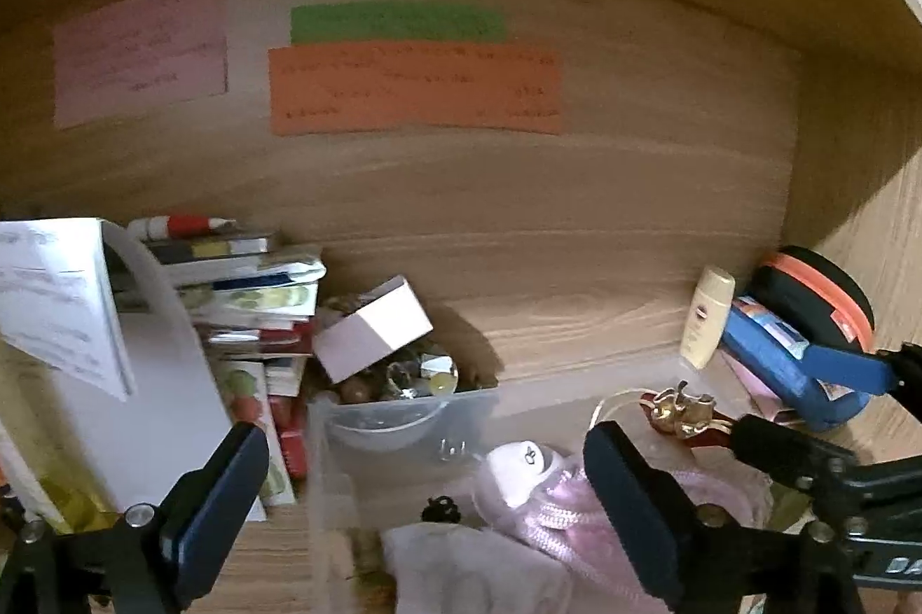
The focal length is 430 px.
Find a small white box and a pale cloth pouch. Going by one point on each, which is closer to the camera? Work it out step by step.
Small white box: at (370, 329), depth ≈ 26.0 cm
Pale cloth pouch: at (476, 584), depth ≈ 15.2 cm
Depths: 15.2 < 26.0
Closer: pale cloth pouch
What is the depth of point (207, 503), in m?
0.072
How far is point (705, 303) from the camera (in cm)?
35.1
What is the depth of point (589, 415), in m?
0.275
